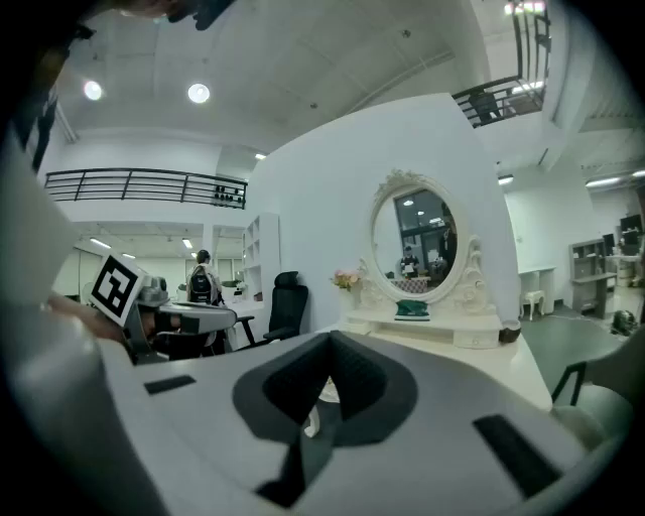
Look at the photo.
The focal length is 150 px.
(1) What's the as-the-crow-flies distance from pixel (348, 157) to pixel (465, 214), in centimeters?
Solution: 90.4 cm
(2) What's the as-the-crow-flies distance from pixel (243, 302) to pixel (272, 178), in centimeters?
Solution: 198.3 cm
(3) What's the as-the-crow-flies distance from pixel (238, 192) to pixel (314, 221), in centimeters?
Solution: 357.0 cm
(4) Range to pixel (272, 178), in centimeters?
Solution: 224.2 cm
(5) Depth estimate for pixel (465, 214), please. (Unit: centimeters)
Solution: 51.4 cm
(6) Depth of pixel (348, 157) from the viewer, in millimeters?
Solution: 1053 mm
